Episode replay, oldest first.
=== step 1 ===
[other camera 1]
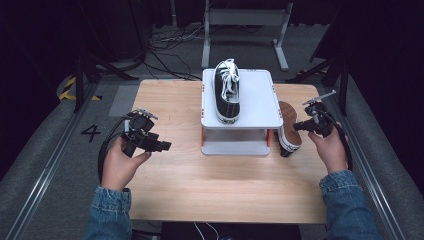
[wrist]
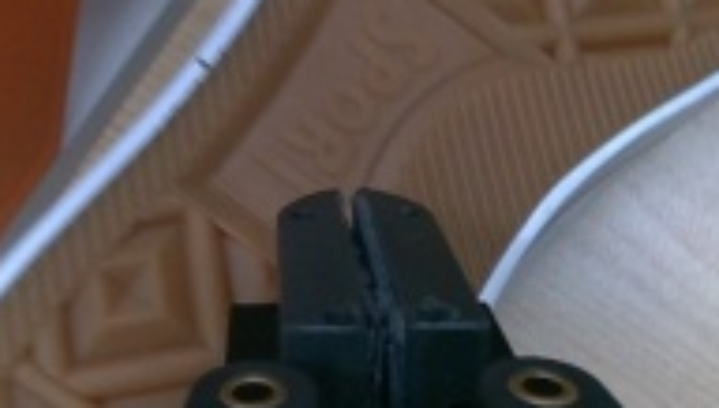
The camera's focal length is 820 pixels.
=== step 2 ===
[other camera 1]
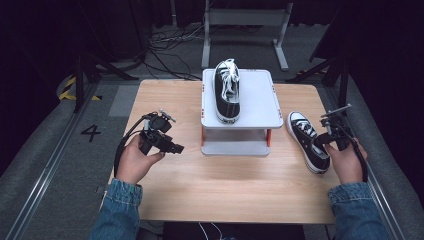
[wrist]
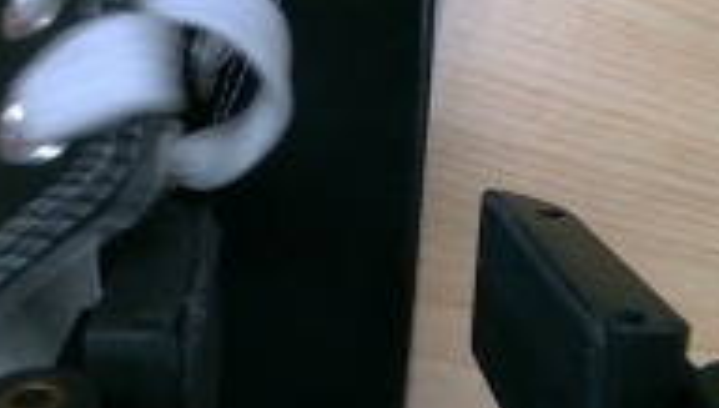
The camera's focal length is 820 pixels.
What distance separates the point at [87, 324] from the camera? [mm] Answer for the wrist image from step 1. 94
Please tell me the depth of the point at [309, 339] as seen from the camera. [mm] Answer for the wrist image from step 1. 77
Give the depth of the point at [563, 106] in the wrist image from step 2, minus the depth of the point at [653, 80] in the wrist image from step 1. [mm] 31
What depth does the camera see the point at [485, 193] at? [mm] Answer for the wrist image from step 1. 123
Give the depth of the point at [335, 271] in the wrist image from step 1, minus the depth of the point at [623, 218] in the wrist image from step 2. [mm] -84
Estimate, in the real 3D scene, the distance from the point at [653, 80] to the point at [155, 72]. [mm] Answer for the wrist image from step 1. 118
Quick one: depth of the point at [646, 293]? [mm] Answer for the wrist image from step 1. 194
